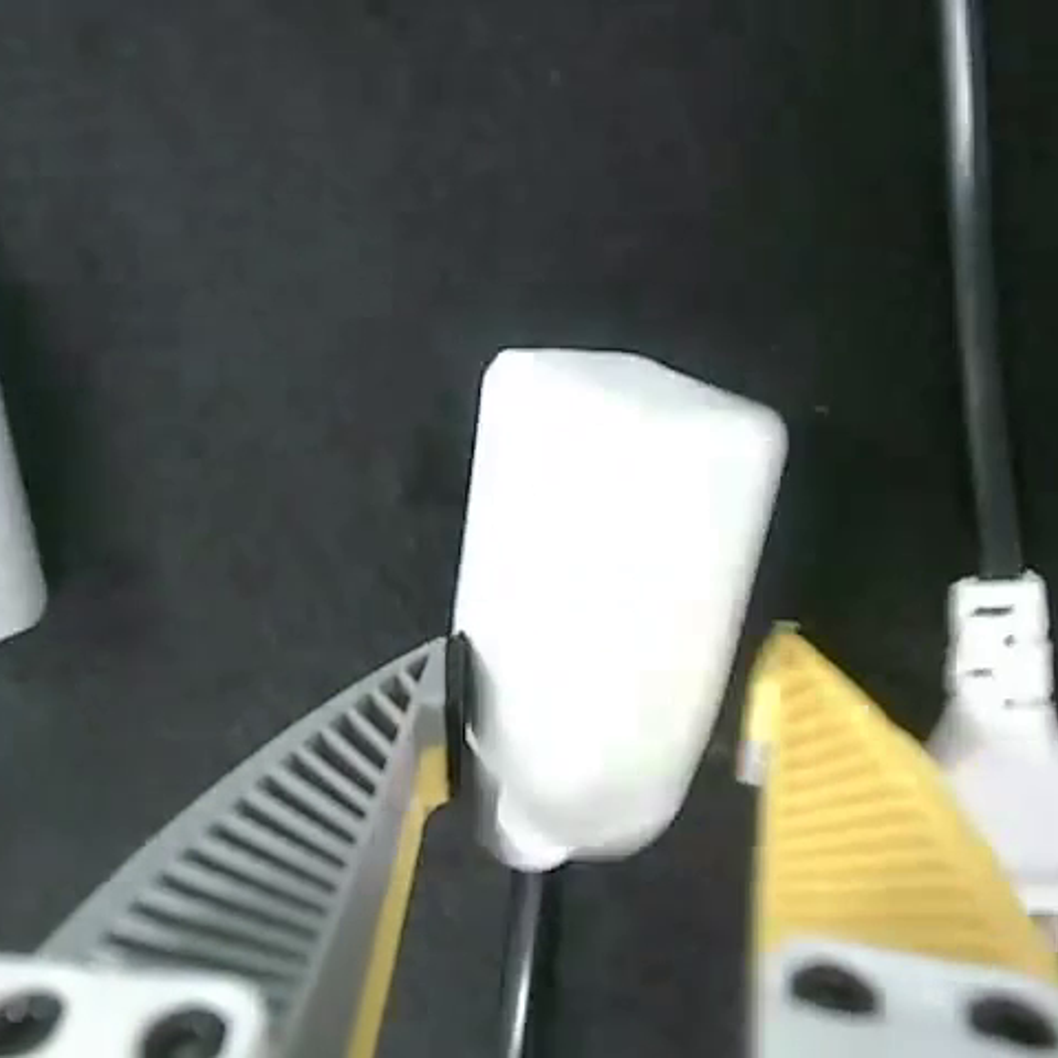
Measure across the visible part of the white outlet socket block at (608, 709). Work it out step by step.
Real size: about 3.1 cm
Edge pixels: (448, 690), (713, 723)
Apparent size = sqrt((713 - 448)^2 + (723 - 690)^2) = 267 px
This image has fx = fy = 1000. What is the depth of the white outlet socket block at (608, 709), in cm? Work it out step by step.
Distance from the camera = focal length * real size / apparent size = 1000 * 3.1 / 267 = 11.6 cm
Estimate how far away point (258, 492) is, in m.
0.13
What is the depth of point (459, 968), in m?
0.14
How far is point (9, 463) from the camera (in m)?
0.13
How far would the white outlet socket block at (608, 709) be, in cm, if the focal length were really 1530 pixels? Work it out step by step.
Distance from the camera = focal length * real size / apparent size = 1530 * 3.1 / 267 = 17.8 cm
